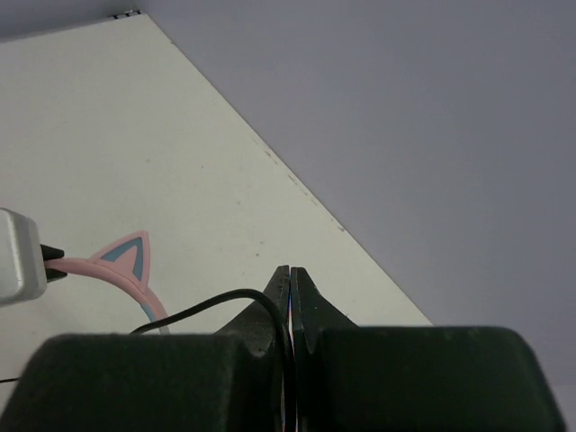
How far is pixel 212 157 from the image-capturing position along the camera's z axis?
0.707 meters

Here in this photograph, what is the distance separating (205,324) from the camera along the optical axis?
56.6 cm

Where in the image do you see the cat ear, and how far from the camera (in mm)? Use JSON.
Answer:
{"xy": [130, 251], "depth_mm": 296}

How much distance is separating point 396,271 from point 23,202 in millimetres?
690

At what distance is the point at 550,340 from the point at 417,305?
0.248 metres

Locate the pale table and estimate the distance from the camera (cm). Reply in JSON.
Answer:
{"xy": [136, 136], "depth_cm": 64.7}

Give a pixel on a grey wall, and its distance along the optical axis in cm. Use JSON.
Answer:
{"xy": [405, 118], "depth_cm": 57.7}

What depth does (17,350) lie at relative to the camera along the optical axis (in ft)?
1.449

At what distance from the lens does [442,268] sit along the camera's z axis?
0.700 meters

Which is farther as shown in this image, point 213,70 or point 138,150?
point 213,70

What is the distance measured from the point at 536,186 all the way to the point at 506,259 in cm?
15.1

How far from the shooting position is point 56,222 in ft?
1.716

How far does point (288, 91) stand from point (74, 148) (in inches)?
15.37

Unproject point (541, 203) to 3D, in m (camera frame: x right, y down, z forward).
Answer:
(0.374, -0.022, 0.527)

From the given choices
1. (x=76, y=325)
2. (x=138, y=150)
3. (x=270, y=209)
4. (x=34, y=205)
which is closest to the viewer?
(x=76, y=325)

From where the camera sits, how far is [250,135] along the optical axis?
78.0 cm

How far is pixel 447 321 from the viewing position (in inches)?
30.28

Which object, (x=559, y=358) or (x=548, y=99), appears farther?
(x=559, y=358)

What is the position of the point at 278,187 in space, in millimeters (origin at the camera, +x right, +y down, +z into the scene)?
(-29, -66, 755)

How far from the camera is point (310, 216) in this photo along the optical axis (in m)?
0.763

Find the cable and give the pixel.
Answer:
[204, 305]
